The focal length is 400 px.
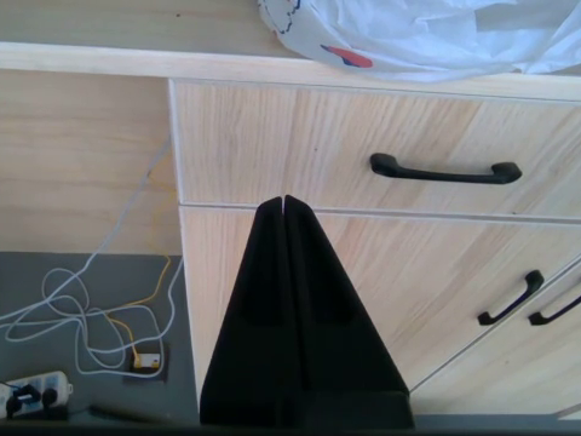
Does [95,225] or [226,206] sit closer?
[226,206]

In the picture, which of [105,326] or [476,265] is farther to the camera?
[105,326]

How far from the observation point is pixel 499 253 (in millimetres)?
432

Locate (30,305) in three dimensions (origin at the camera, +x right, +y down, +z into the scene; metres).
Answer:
(-0.697, 0.237, 1.011)

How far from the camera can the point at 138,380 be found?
0.96 meters

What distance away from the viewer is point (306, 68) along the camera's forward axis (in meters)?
0.26

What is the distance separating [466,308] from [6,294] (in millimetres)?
1114

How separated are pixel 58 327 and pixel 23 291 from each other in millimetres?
155

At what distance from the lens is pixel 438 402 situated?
881 mm

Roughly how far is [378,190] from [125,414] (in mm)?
891

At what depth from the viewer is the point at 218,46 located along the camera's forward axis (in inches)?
9.86

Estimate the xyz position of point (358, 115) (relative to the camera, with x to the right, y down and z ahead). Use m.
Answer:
(0.049, -0.072, 0.288)

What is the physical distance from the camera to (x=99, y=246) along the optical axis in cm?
110.7

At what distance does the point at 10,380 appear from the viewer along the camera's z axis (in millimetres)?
897

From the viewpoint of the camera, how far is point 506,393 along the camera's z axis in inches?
33.83

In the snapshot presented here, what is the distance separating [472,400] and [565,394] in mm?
199

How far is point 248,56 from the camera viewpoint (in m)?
0.25

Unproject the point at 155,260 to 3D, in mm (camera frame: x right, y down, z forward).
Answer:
(-398, 130, 1155)

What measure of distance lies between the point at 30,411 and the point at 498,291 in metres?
0.98

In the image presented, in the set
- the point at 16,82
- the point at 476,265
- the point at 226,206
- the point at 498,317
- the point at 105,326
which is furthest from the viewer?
the point at 105,326

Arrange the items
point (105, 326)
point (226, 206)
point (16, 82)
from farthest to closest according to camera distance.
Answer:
1. point (105, 326)
2. point (16, 82)
3. point (226, 206)

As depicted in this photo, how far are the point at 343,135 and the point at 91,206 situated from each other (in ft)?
2.87
